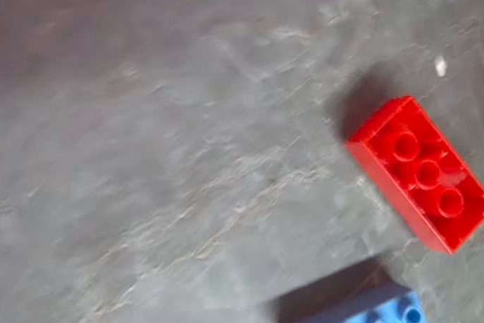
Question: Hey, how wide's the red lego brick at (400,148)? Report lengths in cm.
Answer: About 3.7 cm, judging by the image.

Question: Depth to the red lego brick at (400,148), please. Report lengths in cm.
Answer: About 22.4 cm.

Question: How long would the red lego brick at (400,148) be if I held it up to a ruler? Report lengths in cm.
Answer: around 6.8 cm

